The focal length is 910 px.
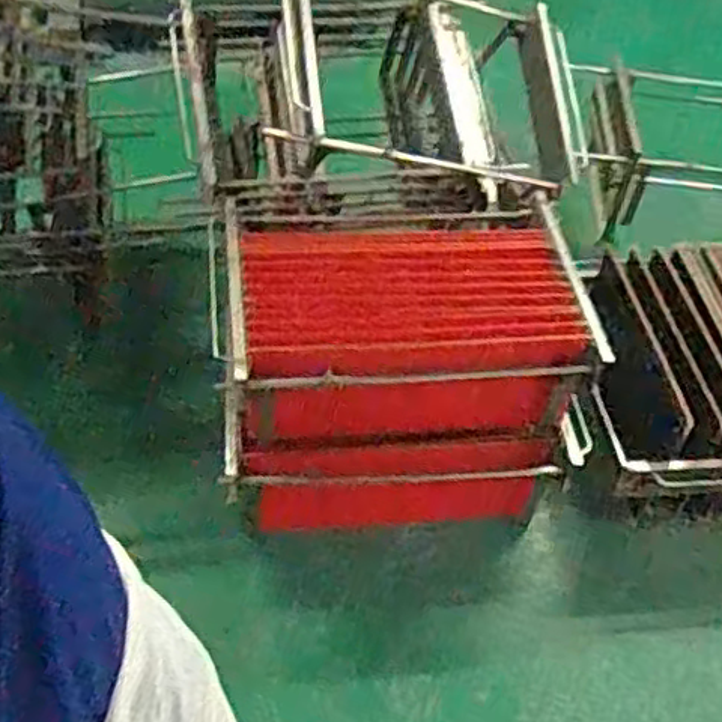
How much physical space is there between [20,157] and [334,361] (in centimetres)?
76.6

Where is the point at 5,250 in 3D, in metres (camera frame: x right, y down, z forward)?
(-0.649, -0.202, 1.647)

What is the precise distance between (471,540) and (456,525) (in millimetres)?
38

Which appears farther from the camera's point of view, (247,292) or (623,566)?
(623,566)

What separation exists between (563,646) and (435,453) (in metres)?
0.39

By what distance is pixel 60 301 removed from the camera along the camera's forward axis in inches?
65.29

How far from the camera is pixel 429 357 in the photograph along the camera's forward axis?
4.736 feet

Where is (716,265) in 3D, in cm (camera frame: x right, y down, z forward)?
(68.5, -18.4, 177.2)

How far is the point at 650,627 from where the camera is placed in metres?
1.61

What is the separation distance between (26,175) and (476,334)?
2.978 feet

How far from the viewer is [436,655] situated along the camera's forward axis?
154.4 cm

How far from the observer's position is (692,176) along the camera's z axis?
221.7 cm

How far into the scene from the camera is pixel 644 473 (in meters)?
1.57

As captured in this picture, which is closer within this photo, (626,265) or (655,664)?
(655,664)

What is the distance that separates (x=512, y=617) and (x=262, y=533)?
46.5 centimetres

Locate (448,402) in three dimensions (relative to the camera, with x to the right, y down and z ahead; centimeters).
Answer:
(15.4, 7.2, 160.2)

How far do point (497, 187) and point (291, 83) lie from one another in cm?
45.4

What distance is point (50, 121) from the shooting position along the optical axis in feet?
5.63

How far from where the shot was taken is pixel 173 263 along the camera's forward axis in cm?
172.0

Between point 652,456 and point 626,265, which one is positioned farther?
point 626,265

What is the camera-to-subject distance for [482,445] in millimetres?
1606
